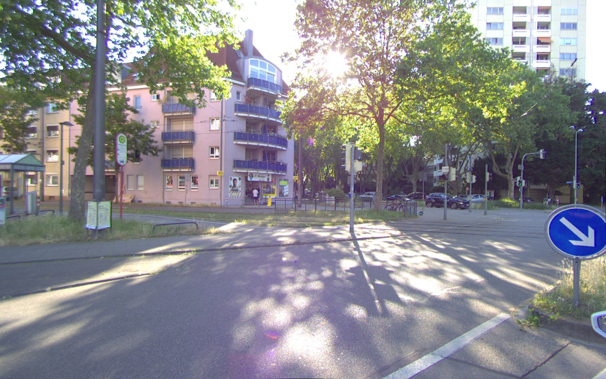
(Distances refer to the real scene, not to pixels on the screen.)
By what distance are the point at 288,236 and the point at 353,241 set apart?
2.25 m

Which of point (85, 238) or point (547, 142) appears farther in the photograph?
point (547, 142)

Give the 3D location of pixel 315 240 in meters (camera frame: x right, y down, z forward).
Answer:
(0.32, 1.50, 10.02)

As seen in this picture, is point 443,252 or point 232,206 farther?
point 232,206

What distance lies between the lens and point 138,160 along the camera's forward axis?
33.3 m

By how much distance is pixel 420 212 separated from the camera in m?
22.2

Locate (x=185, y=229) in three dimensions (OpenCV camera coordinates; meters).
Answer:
(-4.44, 1.35, 11.52)

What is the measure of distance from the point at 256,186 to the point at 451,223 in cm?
2178

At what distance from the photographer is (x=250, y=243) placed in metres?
9.00

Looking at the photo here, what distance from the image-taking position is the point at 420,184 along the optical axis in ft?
250

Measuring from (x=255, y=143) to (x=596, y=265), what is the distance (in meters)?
30.4

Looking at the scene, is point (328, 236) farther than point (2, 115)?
No

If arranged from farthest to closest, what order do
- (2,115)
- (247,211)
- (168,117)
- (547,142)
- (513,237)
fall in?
1. (547,142)
2. (2,115)
3. (168,117)
4. (247,211)
5. (513,237)

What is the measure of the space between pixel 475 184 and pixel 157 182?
50.7 metres

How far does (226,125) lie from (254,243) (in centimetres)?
2398

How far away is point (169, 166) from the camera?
104 feet

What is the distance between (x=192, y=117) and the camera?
31419 mm

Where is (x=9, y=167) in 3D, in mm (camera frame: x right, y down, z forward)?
(-15340, -1223, 16113)

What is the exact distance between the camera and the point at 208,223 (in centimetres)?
1251

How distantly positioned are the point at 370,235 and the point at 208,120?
24826 mm

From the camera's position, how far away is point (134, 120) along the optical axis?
28.6 m

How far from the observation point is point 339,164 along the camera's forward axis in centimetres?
1267

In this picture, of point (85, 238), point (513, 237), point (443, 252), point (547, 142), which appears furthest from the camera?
point (547, 142)
